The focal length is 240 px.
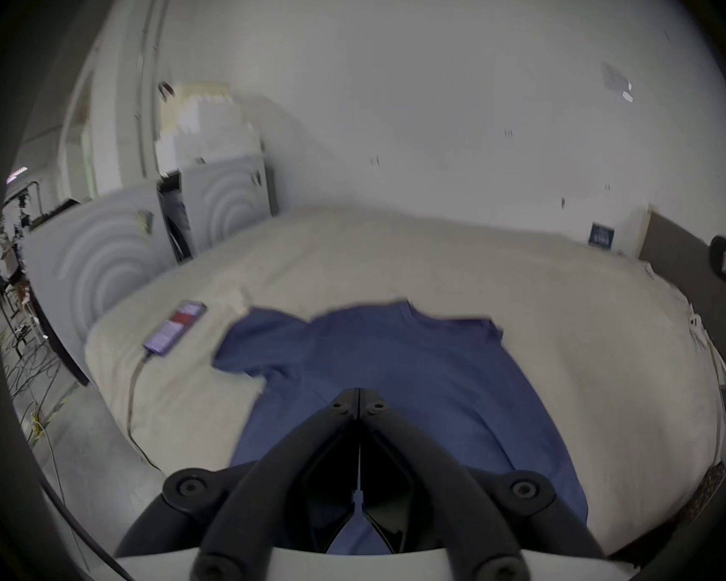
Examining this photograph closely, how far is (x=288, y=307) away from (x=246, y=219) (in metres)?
0.854

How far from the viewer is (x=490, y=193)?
0.981 meters

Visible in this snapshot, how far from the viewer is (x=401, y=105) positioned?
0.893 m

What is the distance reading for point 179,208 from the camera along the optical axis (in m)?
0.730

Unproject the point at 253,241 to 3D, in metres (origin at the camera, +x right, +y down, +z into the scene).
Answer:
(-0.397, -0.177, 0.796)

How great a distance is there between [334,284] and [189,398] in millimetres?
377

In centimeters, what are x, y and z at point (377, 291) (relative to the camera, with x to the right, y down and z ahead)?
(3.1, 0.3, 51.8)

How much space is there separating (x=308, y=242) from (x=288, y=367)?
513mm

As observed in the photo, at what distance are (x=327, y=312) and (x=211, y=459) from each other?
0.315 metres

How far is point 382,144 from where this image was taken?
3.356 feet

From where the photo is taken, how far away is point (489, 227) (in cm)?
95.4

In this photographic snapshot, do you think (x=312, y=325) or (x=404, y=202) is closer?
(x=312, y=325)

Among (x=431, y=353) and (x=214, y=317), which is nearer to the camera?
(x=431, y=353)

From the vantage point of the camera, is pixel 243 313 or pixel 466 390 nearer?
pixel 466 390

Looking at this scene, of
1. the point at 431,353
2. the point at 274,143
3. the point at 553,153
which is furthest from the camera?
the point at 274,143

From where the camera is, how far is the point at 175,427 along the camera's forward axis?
236 millimetres

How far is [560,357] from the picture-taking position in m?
0.333

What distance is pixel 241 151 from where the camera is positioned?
3.246ft

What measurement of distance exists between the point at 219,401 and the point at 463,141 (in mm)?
1241

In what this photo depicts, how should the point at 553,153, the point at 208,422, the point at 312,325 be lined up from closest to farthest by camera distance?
the point at 208,422 < the point at 312,325 < the point at 553,153

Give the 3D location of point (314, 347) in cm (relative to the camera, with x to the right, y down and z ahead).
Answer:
(-7.9, 9.3, 38.1)

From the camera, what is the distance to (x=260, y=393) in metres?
0.305

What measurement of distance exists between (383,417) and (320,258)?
0.605 m
